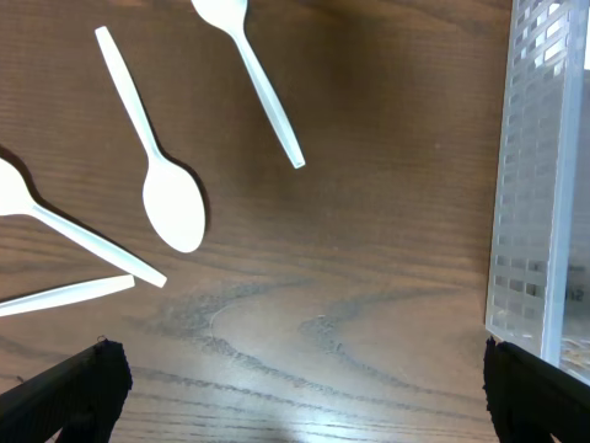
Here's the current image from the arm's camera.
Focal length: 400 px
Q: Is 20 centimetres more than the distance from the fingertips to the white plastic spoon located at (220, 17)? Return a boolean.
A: False
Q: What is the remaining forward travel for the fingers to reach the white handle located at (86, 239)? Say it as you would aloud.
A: Seventeen centimetres.
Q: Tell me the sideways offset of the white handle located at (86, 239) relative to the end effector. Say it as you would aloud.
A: Fifteen centimetres to the left.
